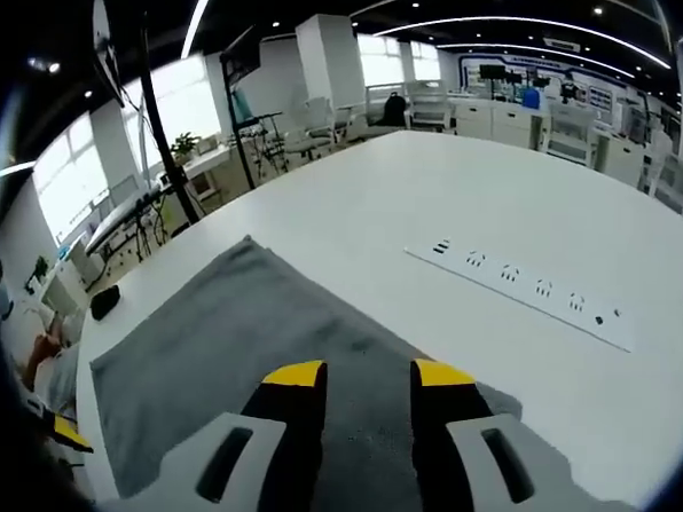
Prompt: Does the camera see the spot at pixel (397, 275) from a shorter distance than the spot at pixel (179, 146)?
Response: yes

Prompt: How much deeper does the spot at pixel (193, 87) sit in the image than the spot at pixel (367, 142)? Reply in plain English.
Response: The range offset of the spot at pixel (193, 87) beyond the spot at pixel (367, 142) is 2.151m.

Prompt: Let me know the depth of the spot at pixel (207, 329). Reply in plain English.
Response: The camera sees the spot at pixel (207, 329) at a depth of 0.230m.

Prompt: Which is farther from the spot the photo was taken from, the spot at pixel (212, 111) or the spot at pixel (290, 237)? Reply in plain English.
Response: As for the spot at pixel (212, 111) and the spot at pixel (290, 237), the farther away is the spot at pixel (212, 111).

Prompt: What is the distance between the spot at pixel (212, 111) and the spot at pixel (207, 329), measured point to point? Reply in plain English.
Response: A straight line from the spot at pixel (212, 111) to the spot at pixel (207, 329) would be 4.611m long.

